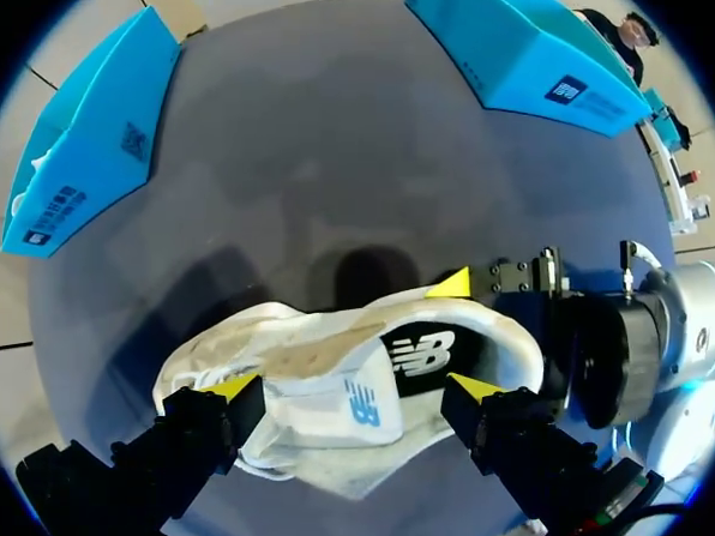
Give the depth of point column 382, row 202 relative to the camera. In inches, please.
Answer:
8.6 in
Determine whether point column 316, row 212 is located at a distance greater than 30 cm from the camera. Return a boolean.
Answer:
False
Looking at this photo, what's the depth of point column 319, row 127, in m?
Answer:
0.224 m
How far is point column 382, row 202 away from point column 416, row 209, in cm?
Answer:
3.2 cm
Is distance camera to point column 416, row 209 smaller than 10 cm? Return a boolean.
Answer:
False
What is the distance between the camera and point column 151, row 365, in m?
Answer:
0.195 m
